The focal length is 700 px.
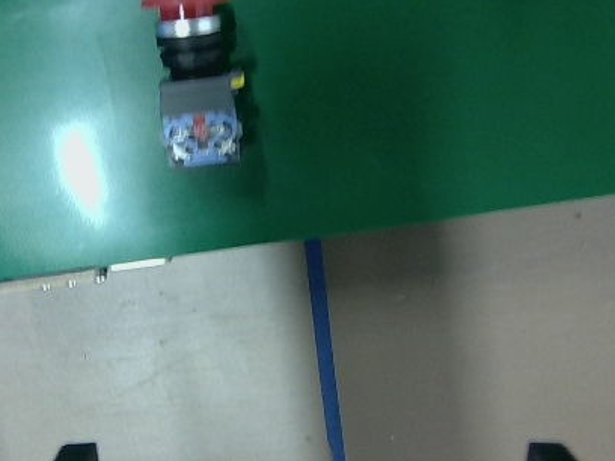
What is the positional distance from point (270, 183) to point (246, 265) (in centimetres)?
9.8

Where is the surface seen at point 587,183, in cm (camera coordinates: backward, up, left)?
(-35.2, 2.4, -13.7)

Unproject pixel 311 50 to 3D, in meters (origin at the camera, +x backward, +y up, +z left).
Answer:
(-0.328, 0.085, -0.002)

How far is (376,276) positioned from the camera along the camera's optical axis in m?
0.435

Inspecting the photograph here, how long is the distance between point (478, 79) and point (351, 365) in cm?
20.2

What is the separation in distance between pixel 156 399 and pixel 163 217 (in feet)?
0.516

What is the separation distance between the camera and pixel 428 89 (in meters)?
0.336

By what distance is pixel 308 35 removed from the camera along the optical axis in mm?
326

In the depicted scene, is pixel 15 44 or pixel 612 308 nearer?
pixel 15 44

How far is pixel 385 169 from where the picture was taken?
34.5 centimetres

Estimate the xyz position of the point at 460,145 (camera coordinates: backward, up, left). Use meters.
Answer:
(-0.344, 0.042, -0.074)

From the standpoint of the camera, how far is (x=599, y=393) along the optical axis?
1.530 feet

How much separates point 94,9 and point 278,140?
105 millimetres

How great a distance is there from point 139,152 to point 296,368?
0.184 m

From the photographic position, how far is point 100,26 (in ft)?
1.045

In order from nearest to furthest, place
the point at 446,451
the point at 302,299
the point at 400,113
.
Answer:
the point at 400,113
the point at 302,299
the point at 446,451

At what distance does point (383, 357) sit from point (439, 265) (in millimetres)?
69

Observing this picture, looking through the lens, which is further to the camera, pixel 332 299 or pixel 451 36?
pixel 332 299

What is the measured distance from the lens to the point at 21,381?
1.440 feet

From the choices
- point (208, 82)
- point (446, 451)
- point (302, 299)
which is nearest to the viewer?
point (208, 82)

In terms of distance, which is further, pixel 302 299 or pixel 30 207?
pixel 302 299

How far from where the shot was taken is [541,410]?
0.467 m

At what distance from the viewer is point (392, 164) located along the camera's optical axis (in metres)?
0.345
